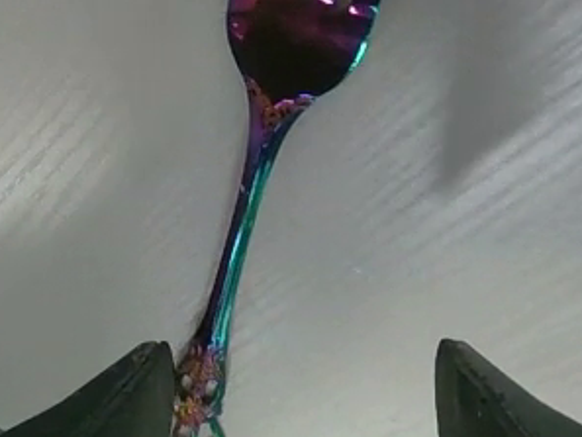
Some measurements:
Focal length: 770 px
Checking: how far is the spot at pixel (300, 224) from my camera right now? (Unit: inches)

The spot at pixel (300, 224) sits about 6.8 inches away.

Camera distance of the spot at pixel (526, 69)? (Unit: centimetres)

Its depth is about 14.3 centimetres.

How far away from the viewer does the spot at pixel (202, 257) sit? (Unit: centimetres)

Depth: 18.4 centimetres.

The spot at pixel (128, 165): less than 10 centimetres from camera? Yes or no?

no

